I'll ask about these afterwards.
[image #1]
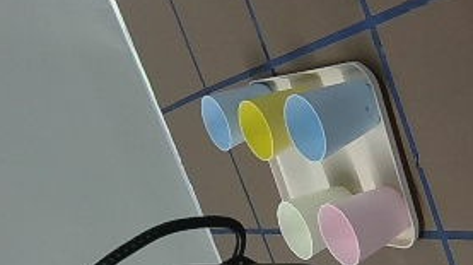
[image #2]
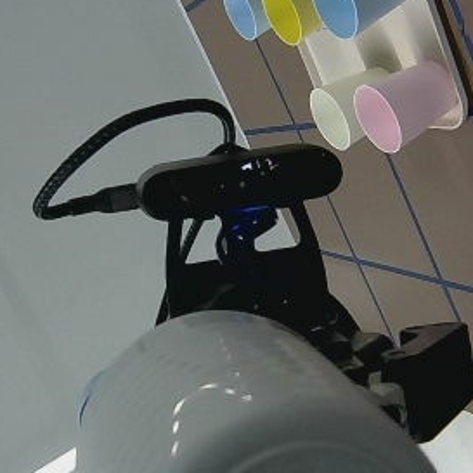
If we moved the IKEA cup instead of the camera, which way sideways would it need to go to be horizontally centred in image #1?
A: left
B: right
A

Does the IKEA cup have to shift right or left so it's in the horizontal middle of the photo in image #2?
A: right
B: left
B

